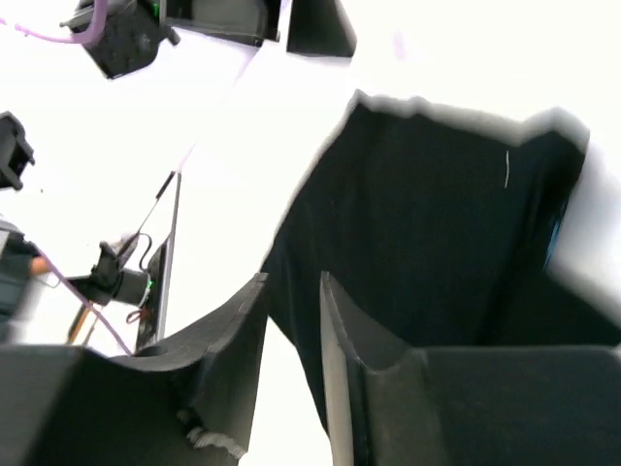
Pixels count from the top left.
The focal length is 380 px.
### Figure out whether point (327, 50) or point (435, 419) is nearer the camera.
Point (435, 419)

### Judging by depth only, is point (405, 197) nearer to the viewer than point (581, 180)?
No

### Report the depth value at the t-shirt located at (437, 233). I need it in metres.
0.216 meters

